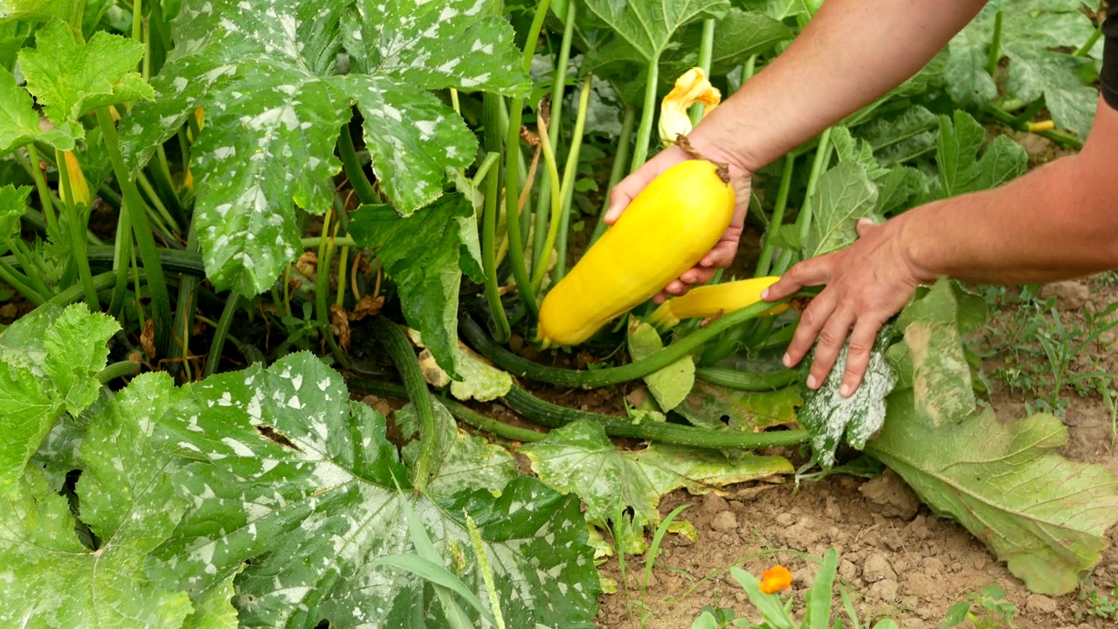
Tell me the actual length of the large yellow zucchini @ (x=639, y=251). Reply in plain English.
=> I make the large yellow zucchini @ (x=639, y=251) about 0.23 meters.
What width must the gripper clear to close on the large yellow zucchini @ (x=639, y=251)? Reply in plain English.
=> About 0.07 meters, judging by the image.
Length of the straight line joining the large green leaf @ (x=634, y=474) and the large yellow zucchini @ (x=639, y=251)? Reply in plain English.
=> About 0.21 meters.
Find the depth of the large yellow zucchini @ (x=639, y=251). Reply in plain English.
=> Roughly 1.43 meters from the viewpoint.
